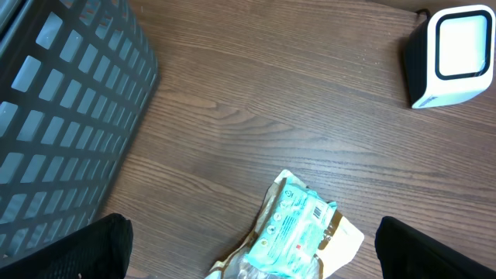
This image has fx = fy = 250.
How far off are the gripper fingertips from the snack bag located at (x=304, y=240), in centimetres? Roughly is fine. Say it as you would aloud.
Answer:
Twenty-seven centimetres.
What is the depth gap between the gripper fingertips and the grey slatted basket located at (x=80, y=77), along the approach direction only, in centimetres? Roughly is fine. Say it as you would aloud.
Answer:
Sixteen centimetres.
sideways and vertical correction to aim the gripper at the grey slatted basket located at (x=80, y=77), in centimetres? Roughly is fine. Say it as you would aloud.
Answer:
Left by sixteen centimetres, up by two centimetres.
